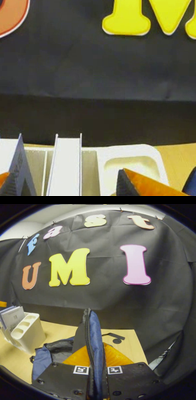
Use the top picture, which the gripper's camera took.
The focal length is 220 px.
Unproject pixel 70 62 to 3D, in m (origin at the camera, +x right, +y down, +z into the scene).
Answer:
(-0.067, -0.099, 0.513)

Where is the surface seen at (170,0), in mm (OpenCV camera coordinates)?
(188, -266, 450)

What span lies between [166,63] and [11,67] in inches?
15.77

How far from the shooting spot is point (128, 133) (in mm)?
619

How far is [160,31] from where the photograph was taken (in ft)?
1.608

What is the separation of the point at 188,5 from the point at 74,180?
50.5 centimetres

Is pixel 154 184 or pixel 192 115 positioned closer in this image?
pixel 154 184

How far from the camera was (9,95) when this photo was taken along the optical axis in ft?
1.768

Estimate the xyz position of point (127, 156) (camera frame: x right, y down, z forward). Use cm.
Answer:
(4.9, 10.8, 32.9)

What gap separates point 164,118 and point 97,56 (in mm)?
282

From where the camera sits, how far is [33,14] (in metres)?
0.457

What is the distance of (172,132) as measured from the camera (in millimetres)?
626

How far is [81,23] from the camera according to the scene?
0.470 meters

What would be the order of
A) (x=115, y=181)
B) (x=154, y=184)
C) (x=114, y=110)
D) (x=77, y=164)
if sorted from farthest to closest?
(x=114, y=110)
(x=115, y=181)
(x=77, y=164)
(x=154, y=184)

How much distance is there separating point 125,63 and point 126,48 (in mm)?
42

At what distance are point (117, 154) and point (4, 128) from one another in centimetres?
41.2

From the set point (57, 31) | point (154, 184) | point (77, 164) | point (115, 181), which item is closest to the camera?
point (154, 184)

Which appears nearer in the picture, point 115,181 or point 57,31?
point 115,181

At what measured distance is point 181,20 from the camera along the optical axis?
47.5 centimetres

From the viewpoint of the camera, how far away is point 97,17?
1.520ft

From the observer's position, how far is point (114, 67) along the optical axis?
0.523 m

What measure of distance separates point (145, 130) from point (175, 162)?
0.143 meters

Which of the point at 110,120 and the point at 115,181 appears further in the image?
the point at 110,120
